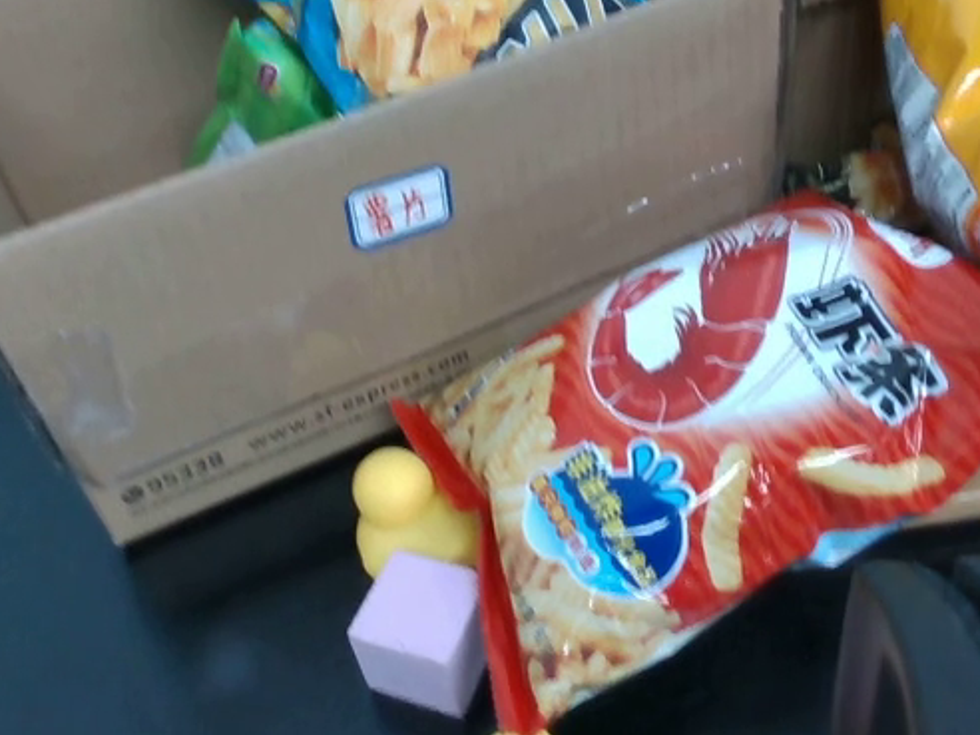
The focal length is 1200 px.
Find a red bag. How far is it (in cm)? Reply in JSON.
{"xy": [728, 451], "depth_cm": 36.8}
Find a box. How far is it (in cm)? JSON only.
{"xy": [232, 351], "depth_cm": 43.6}
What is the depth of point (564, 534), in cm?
37.2
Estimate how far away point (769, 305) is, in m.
0.395
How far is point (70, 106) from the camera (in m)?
0.597
